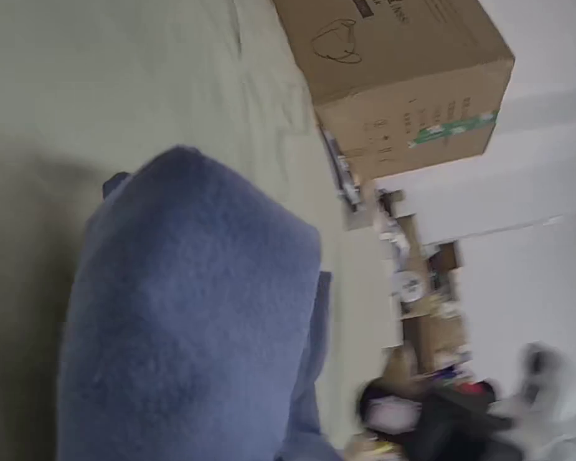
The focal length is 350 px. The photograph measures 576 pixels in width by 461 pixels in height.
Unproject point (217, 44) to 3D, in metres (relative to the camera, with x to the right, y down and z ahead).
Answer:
(-0.048, -0.156, 0.270)

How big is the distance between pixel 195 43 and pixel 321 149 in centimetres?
45.1

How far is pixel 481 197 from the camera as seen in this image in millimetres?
2774

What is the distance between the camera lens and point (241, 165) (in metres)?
0.24

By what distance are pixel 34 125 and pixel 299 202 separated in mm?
307

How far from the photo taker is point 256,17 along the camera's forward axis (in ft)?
1.59

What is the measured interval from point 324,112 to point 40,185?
767 mm

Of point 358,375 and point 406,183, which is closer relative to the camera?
point 358,375

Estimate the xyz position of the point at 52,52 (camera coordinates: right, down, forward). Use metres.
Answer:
(-0.078, -0.069, 0.099)

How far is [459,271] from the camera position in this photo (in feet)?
8.97

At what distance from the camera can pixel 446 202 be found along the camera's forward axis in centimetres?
287.3

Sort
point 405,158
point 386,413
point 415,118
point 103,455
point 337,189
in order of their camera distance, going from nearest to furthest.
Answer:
point 103,455, point 386,413, point 337,189, point 415,118, point 405,158

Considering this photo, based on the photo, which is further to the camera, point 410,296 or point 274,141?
point 410,296

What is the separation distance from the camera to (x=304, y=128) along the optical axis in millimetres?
546

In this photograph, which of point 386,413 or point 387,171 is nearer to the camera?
point 386,413

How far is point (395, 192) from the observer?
2.87m

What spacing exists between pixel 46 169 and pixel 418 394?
0.21m

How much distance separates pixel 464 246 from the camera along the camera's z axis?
277.2 cm

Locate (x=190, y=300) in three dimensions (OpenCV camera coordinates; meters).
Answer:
(-0.017, 0.013, 0.061)

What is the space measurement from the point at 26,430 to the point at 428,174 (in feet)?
10.09

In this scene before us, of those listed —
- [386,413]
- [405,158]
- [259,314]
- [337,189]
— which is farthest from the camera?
[405,158]

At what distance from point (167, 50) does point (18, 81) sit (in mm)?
118

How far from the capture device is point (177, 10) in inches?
8.50
